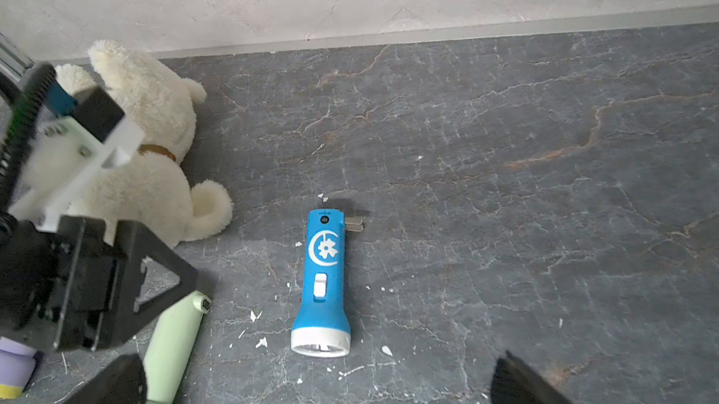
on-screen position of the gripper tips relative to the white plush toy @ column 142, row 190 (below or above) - Below.
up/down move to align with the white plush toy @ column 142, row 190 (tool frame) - 84 millimeters down.
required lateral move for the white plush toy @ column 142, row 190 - Left.
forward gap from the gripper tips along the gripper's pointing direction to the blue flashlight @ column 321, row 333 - 128 millimeters.
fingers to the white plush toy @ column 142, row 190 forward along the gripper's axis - 232 millimeters.
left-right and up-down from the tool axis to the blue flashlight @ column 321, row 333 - 2 millimeters left / 140 millimeters down.
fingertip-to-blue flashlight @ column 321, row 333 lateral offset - 2 millimeters left.
